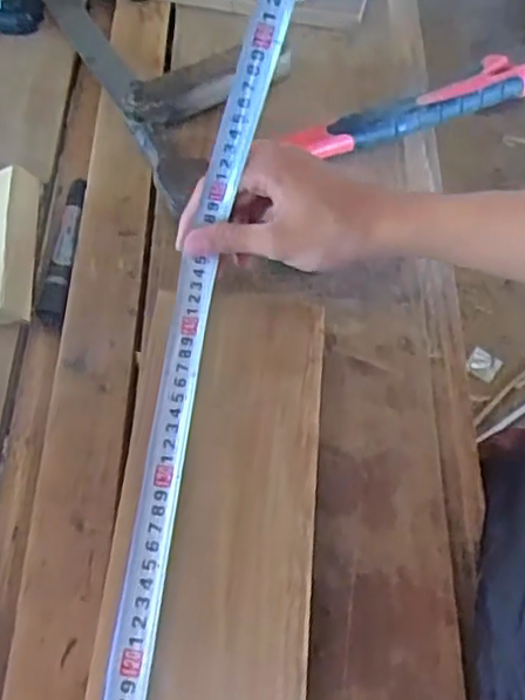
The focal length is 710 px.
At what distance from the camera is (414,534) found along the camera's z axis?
46.0 centimetres

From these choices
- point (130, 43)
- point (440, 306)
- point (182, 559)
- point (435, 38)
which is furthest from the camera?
point (435, 38)

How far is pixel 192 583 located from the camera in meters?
0.39

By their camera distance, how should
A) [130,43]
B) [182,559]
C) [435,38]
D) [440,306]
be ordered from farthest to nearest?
[435,38] → [130,43] → [440,306] → [182,559]

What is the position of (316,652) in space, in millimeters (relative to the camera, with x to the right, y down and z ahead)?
(32, 178, 428)

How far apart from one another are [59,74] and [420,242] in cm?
38.7

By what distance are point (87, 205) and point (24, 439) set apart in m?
0.19

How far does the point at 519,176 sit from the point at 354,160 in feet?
4.29

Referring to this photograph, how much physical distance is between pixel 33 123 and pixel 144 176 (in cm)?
11.5

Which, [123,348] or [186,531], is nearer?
[186,531]

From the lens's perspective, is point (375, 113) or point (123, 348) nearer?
point (123, 348)

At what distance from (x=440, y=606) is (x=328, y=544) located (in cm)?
7.4

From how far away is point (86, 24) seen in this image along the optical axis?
2.115ft

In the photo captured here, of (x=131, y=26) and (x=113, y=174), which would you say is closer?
(x=113, y=174)

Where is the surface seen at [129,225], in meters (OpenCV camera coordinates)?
(-0.104, -0.097, 0.551)

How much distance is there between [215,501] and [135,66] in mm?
438

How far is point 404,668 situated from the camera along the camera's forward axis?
0.42m

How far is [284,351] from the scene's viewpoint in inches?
18.40

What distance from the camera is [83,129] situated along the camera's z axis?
617 mm

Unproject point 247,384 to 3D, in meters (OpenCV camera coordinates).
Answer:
(-0.010, 0.021, 0.452)

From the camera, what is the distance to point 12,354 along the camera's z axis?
508 millimetres

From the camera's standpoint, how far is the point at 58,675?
410 millimetres

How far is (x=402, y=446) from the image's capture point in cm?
48.3
